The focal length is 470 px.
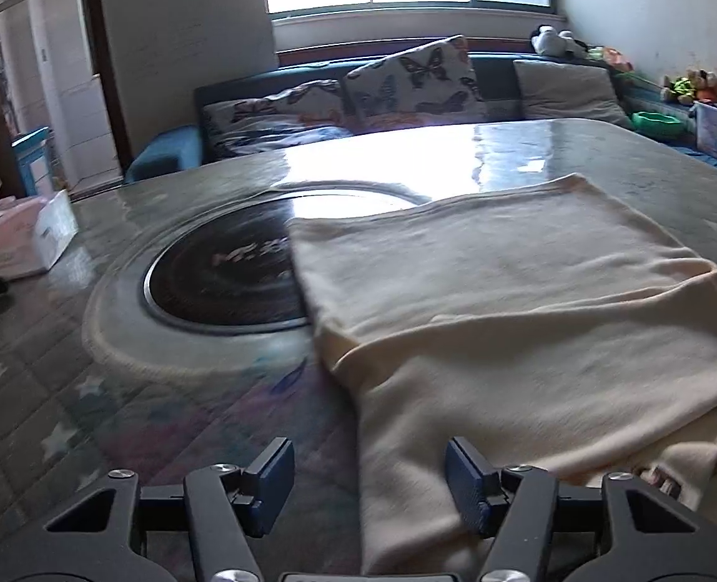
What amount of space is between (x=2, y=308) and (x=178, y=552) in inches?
13.44

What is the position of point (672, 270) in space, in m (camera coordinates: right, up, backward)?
(0.216, 0.020, -0.267)

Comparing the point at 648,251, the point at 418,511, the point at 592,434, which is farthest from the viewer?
the point at 648,251

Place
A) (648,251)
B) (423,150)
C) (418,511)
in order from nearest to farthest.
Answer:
(418,511)
(648,251)
(423,150)

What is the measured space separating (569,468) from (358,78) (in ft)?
6.722

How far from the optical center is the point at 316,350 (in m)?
0.243

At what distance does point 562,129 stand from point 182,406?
2.233 feet

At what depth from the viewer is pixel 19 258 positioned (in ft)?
1.243

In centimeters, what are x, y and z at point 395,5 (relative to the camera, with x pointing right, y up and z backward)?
(21.7, 183.2, -255.6)

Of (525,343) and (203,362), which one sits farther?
(203,362)

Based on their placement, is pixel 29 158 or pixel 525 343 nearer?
pixel 525 343

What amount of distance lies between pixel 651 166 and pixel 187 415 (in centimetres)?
58.3

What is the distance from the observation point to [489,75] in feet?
6.842

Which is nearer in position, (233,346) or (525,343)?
(525,343)

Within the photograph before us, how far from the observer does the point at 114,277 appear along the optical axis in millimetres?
357

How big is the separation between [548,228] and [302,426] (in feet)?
0.797

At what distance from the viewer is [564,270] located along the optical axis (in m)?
0.282

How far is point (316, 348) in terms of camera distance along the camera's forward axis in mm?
243

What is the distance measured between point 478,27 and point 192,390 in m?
3.129

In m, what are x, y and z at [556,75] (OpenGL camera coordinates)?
(0.994, 1.133, -2.048)

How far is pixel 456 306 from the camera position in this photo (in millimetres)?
257

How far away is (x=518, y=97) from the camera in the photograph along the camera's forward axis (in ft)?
7.038

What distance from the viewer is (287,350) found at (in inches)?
9.70
